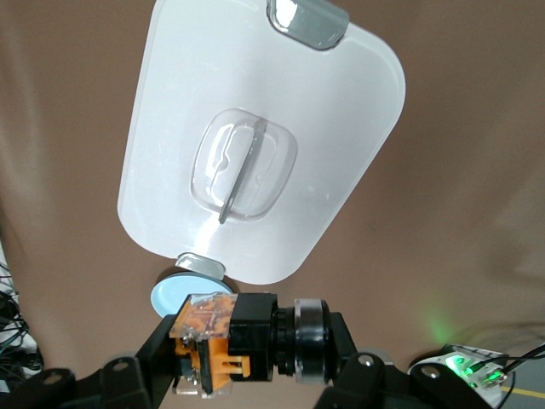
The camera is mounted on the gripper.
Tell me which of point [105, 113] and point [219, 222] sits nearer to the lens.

Pretty sure it's point [219, 222].

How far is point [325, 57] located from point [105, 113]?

About 35 centimetres apart.

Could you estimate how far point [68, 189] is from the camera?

Roughly 55 centimetres from the viewpoint.

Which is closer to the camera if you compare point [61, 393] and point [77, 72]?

Point [61, 393], by the look of it.

